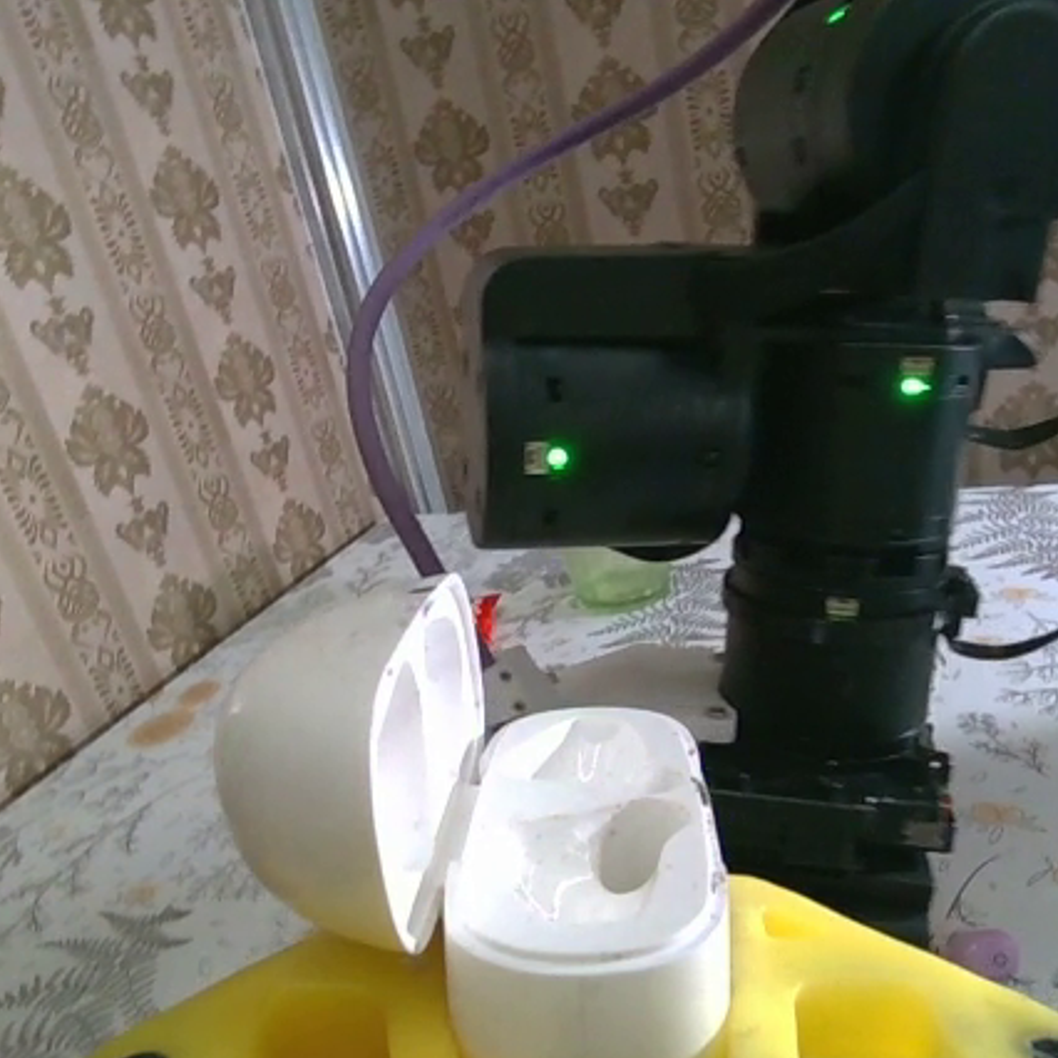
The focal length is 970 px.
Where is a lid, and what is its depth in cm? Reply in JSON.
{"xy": [348, 746], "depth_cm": 6.2}
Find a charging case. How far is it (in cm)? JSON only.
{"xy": [557, 838], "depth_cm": 7.4}
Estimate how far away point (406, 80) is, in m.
0.764
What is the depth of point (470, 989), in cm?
6.2
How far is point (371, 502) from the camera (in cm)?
89.8
